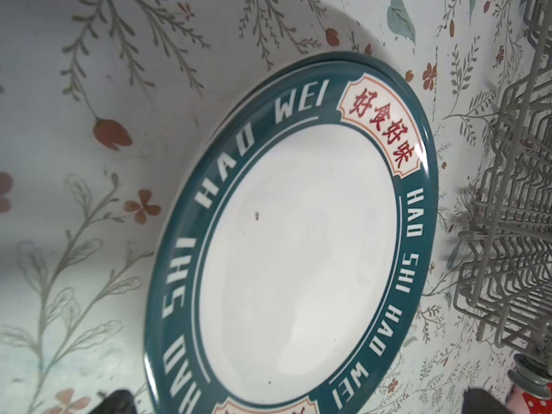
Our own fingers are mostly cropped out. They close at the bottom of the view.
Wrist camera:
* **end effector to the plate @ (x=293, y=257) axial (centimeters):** 7.0
